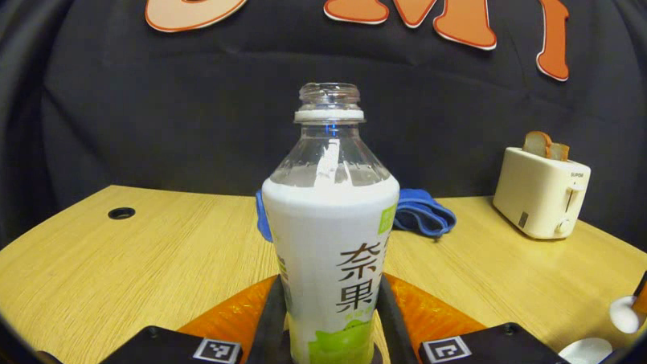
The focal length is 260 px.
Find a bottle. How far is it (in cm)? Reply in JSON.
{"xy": [330, 191], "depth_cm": 8.2}
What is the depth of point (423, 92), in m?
0.44
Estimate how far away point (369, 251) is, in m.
0.09
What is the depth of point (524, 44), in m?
0.41
